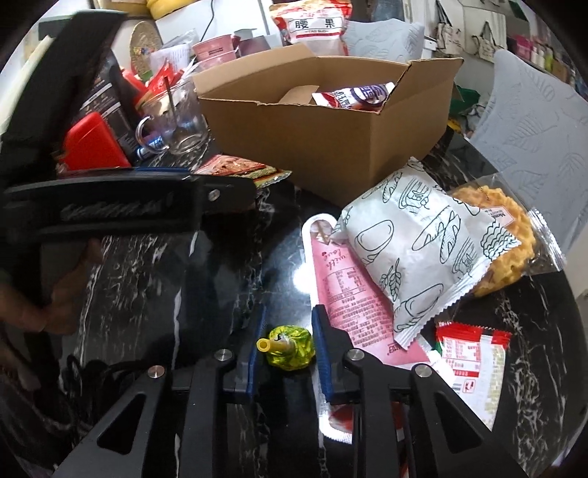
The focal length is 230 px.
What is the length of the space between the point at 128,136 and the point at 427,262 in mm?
488

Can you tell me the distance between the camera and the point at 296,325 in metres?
0.131

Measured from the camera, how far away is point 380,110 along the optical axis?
0.095 meters

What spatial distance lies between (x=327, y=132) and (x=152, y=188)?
0.108 m

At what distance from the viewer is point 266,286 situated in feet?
0.493

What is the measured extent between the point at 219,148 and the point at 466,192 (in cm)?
28.7

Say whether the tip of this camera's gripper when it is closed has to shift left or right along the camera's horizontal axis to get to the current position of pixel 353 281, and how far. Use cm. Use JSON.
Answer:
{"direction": "right", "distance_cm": 3.7}

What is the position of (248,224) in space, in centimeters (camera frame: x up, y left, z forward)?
(2.2, 3.4, 18.7)

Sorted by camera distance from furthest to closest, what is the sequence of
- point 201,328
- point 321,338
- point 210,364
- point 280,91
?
1. point 280,91
2. point 201,328
3. point 321,338
4. point 210,364

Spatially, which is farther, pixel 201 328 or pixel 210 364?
pixel 201 328

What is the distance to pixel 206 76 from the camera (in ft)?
0.698

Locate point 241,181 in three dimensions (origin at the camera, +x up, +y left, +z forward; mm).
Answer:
(39, 27, 121)

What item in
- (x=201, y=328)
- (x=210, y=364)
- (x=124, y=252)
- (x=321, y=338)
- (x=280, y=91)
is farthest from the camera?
(x=280, y=91)

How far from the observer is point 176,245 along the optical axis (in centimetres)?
19.1

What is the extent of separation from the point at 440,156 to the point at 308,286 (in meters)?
0.217

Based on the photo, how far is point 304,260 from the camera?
157mm

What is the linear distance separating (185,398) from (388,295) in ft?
0.335

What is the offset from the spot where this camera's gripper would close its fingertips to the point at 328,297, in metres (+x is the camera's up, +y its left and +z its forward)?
(0.009, -0.022, 0.002)

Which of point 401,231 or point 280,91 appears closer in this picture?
point 401,231

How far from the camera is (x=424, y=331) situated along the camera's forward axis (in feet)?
0.359

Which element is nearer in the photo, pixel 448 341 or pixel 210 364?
pixel 210 364

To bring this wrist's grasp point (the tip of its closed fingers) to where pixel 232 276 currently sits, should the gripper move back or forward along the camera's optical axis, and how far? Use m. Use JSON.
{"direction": "forward", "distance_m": 0.031}

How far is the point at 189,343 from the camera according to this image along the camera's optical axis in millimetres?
134

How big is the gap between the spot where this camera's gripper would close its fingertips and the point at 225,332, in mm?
46

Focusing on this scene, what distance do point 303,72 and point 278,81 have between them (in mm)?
57

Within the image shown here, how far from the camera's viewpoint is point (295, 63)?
0.269 metres

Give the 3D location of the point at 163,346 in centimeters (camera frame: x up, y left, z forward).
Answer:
(-6.9, 9.1, 13.5)
